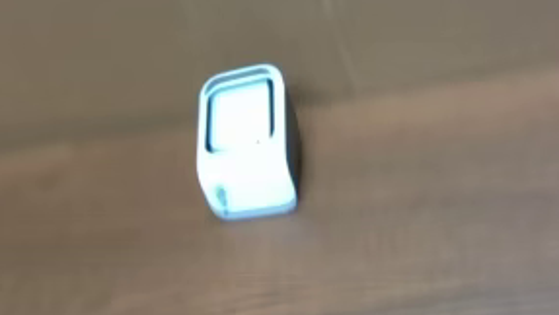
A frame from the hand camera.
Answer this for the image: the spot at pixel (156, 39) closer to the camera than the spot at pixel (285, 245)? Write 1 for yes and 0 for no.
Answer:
0
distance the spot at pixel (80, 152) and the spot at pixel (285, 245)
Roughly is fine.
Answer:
36 centimetres.
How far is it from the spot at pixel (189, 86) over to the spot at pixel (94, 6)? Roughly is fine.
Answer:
14 centimetres.
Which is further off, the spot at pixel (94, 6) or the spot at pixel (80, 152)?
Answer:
The spot at pixel (80, 152).
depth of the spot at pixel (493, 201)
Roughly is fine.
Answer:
54 centimetres.
